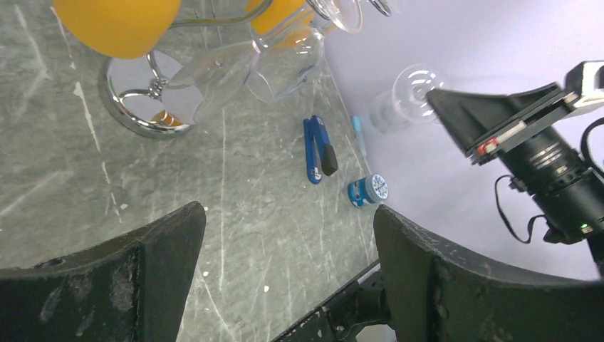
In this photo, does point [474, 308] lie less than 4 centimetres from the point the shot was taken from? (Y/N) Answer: N
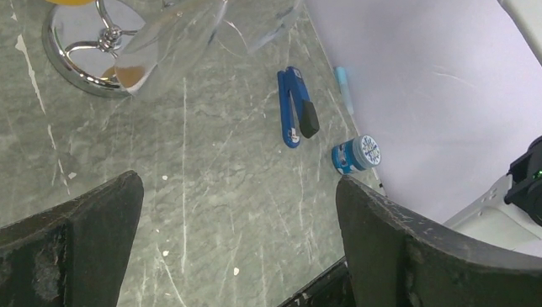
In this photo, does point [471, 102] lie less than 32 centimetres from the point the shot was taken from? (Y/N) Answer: N
